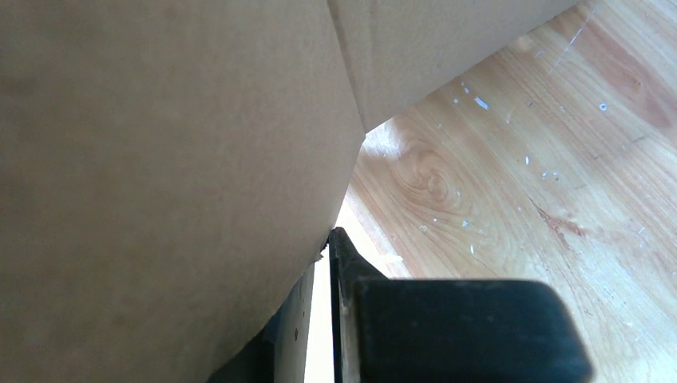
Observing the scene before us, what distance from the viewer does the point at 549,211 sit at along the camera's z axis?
17.1 centimetres

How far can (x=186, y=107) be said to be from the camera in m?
0.045

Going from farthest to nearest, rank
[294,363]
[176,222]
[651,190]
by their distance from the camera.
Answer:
[651,190], [294,363], [176,222]

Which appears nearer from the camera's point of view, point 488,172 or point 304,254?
point 304,254

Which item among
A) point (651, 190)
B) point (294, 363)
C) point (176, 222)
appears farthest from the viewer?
point (651, 190)

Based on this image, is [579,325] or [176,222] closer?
[176,222]

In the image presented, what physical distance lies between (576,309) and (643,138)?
0.087 meters

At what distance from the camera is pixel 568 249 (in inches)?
6.61

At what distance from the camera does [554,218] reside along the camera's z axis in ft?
0.559

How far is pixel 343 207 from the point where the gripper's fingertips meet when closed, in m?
0.068

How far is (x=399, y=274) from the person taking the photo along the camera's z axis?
0.203 metres

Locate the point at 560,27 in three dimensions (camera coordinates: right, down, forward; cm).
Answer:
(11.3, -8.1, 16.9)

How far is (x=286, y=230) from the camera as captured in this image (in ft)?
0.264

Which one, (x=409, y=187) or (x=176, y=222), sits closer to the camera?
(x=176, y=222)

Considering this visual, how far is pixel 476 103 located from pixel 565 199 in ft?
0.217

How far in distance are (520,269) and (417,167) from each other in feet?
0.249

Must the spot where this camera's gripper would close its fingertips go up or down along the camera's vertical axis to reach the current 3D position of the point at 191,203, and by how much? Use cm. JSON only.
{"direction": "up", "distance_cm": 1.6}

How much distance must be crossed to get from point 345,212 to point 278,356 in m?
0.152

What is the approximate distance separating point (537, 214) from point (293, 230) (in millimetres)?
144

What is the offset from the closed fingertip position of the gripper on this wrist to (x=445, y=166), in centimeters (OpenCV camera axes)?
(6.8, -3.1, 4.3)

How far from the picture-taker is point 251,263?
0.210ft

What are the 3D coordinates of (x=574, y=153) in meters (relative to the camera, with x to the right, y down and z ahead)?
(0.118, -0.018, 0.167)

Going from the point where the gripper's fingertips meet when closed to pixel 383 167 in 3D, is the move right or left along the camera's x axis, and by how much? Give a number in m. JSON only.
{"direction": "right", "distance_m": 0.035}

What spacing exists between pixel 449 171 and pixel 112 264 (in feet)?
0.584

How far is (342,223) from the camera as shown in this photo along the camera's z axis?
0.713 feet

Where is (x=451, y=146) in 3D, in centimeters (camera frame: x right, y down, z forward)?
(6.5, -2.4, 19.0)

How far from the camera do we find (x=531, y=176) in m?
0.175
